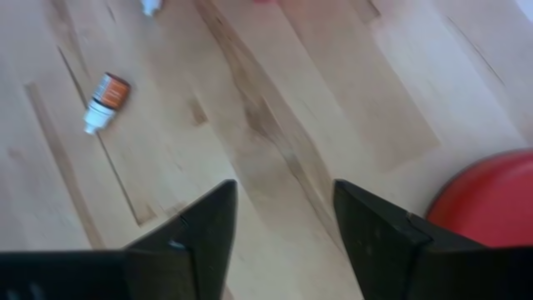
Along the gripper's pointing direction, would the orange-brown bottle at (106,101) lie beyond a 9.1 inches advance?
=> Nope.
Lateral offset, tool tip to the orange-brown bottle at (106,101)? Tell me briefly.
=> Approximately 5.1 inches left.
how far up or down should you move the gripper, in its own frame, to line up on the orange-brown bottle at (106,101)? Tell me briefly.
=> A correction of 0.8 inches up.
